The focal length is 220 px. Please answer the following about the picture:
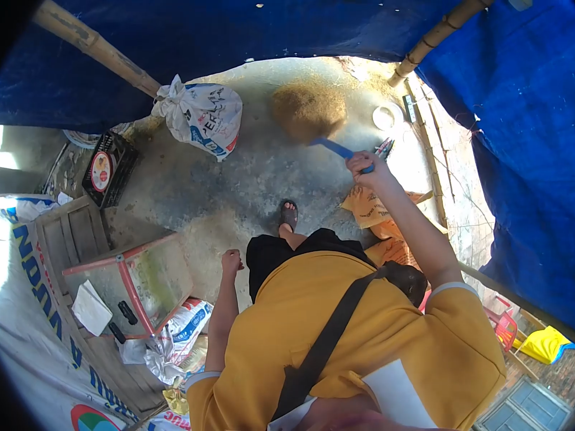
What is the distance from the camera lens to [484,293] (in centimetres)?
153.5

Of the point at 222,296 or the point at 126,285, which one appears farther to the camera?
the point at 126,285

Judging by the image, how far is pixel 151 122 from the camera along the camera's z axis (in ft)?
3.945

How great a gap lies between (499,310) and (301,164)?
9.884 feet

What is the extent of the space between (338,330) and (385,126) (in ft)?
4.599

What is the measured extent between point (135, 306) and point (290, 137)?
1171mm

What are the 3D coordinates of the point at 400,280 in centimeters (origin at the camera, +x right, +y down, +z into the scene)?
(24.7, 14.4, 42.7)

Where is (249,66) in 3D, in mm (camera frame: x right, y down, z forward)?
(-259, -933, 1145)

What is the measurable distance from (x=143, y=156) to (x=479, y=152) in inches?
74.95

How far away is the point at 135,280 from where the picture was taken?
2.879 ft

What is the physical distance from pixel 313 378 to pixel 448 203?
163.9 cm

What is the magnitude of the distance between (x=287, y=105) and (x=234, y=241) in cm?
84.5

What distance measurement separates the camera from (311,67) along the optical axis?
3.876ft

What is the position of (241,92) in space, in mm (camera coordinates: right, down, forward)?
(-298, -752, 1186)

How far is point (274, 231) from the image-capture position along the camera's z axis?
4.273ft

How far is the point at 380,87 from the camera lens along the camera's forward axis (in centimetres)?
120.7

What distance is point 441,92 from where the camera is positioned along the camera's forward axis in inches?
30.14

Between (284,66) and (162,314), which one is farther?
(284,66)

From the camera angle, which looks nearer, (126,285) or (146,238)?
(126,285)

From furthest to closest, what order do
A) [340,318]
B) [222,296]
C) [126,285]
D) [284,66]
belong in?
[284,66] > [126,285] > [222,296] > [340,318]

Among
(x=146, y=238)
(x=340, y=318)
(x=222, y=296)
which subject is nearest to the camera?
(x=340, y=318)

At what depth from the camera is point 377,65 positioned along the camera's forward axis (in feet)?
3.837

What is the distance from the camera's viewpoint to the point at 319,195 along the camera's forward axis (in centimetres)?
128.0
